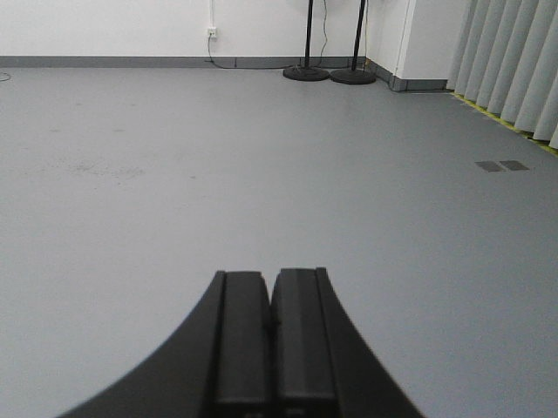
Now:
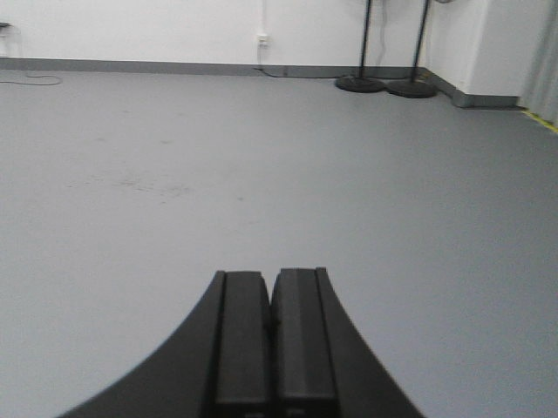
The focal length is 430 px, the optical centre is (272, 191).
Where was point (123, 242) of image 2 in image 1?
[82, 219]
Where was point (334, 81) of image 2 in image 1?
[281, 71]
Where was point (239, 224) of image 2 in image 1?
[192, 199]
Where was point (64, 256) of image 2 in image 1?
[25, 233]
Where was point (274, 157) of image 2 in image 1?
[224, 140]
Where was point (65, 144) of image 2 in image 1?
[19, 135]
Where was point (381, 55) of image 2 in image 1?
[324, 45]
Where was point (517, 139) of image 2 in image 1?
[444, 118]
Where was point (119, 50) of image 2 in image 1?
[68, 45]
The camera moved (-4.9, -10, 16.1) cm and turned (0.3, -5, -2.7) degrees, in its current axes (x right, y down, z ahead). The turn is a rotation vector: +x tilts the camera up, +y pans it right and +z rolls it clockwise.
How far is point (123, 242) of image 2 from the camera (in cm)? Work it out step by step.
In image 1: (82, 219)
Lens distortion: small
Without the rotation = (82, 219) rotated by (-0.3, 5, 2.7) degrees = (124, 212)
Disparity in y = 212 - 242 = -30 px
Pixels from centre = 212 - 191 = 21 px
Depth = (focal length × move down - pixels from centre × move ahead) / disparity = (430 × (-10) - 21 × 16.1) / (-30) = (-4300 - 338.1) / (-30) = -4638.1 / (-30) = 154.6 cm
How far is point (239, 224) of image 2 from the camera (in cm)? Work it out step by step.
In image 1: (192, 199)
Lens distortion: small
Without the rotation = (192, 199) rotated by (-0.3, 5, 2.7) degrees = (230, 198)
Disparity in y = 198 - 224 = -26 px
Pixels from centre = 198 - 191 = 7 px
Depth = (focal length × move down - pixels from centre × move ahead) / disparity = (430 × (-10) - 7 × 16.1) / (-26) = (-4300 - 112.7) / (-26) = -4412.7 / (-26) = 169.7 cm
